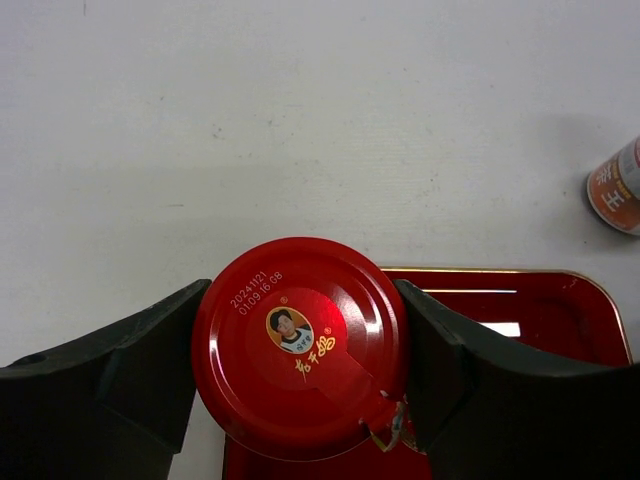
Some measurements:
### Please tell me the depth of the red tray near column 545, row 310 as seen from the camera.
About 261 millimetres from the camera.

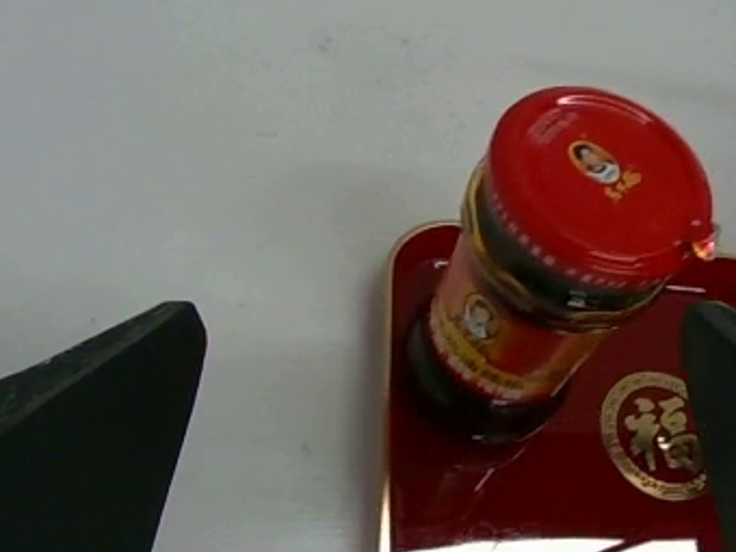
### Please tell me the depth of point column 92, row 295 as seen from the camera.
About 335 millimetres from the camera.

